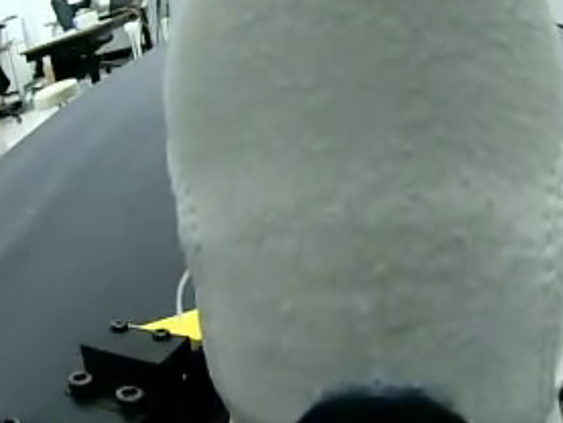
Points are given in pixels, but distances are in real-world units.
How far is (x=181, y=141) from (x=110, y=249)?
158 mm

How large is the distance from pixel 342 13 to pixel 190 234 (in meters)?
0.042

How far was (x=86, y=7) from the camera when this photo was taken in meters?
4.508

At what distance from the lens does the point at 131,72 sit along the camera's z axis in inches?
21.97

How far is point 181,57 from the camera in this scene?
0.215 feet

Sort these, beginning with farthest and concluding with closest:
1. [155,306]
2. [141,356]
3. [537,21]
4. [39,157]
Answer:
1. [39,157]
2. [155,306]
3. [141,356]
4. [537,21]

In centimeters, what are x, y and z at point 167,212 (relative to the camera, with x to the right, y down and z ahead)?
(-6.2, 0.2, 22.6)

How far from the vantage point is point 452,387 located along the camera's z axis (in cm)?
5.6

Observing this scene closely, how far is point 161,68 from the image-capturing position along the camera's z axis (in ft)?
1.784

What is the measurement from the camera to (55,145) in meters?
0.355

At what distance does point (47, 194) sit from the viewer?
0.898 ft

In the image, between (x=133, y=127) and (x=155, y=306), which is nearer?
(x=155, y=306)

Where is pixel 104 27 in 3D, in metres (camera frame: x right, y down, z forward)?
(-0.820, -0.743, 1.639)

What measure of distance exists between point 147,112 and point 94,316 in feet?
0.834

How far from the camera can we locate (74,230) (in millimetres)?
227

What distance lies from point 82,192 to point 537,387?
10.82 inches

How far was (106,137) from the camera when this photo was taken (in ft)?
1.129

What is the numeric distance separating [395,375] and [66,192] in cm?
27.1

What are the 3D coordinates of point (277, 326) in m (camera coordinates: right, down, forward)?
(-0.001, 0.017, 0.062)

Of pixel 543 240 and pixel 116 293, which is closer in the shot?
pixel 543 240

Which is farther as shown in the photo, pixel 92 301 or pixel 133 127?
pixel 133 127

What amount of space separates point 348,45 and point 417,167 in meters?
0.019

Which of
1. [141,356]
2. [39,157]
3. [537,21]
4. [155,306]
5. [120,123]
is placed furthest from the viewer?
[120,123]
